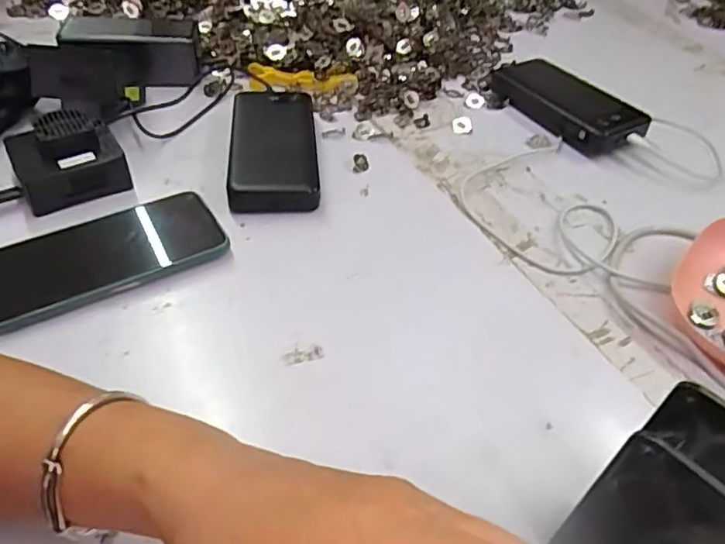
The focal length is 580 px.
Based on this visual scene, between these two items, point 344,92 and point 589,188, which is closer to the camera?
point 589,188

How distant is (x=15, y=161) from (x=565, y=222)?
1.436 ft

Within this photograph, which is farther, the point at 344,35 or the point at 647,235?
the point at 344,35

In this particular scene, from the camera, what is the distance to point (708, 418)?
0.743ft

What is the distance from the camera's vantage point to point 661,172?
53.7 centimetres

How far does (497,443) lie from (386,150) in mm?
297

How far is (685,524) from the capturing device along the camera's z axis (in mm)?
226

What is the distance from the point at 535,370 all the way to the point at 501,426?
45 millimetres

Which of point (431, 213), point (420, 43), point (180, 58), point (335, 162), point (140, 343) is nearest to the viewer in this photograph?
point (140, 343)

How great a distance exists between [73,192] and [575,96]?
1.545ft

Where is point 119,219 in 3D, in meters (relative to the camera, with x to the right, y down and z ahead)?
(-0.182, -0.039, 0.436)

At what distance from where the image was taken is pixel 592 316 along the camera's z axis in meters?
0.41

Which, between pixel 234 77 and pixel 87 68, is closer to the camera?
pixel 87 68

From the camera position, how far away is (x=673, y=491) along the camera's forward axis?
8.99 inches

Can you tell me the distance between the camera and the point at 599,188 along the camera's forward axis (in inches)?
20.19

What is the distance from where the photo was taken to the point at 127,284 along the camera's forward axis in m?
0.40

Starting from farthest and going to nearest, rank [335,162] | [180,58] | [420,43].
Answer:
[420,43], [180,58], [335,162]

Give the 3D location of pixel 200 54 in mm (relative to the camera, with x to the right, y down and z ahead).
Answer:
(-169, -226, 604)

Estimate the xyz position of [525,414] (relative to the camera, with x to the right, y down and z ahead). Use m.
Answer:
(0.098, 0.086, 0.349)

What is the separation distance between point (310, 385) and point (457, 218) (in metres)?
0.20

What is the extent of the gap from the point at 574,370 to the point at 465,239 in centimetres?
13.4

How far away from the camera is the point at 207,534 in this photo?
0.18m

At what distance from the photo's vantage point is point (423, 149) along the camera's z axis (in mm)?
546
